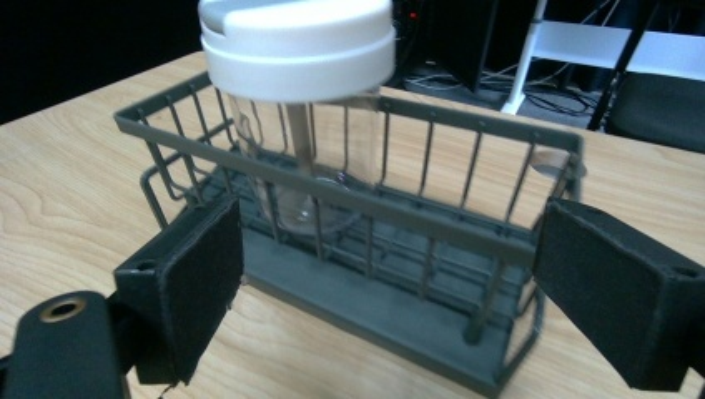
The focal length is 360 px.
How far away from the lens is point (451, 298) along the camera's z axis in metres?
0.196

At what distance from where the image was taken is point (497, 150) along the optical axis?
351 millimetres

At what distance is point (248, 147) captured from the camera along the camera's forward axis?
168mm

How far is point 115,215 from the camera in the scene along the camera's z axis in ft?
0.942

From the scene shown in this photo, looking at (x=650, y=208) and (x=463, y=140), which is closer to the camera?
(x=650, y=208)

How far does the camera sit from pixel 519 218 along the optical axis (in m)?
0.278

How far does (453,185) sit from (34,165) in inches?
15.39

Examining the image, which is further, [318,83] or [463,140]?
[463,140]

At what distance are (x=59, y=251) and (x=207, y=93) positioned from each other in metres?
0.271

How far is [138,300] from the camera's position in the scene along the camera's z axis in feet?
0.199

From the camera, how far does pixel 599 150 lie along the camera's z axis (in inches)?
13.81

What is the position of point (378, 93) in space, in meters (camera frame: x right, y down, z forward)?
(0.012, -0.048, 0.166)

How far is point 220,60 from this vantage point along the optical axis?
0.453ft

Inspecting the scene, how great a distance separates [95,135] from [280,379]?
348 millimetres

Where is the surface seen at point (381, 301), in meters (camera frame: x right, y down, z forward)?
(0.017, 0.057, 0.202)

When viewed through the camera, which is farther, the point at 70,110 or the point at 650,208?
the point at 70,110

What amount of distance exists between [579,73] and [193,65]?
1829 mm
